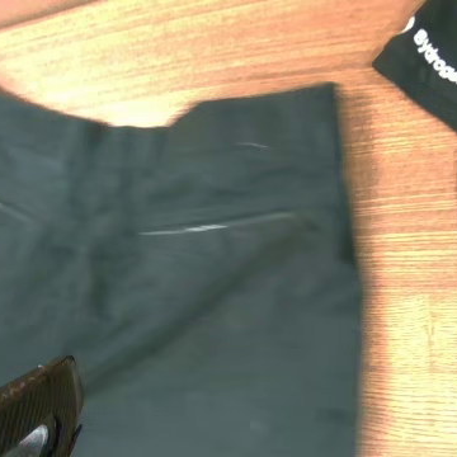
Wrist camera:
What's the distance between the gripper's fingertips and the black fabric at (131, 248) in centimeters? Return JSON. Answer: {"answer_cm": 28.7}
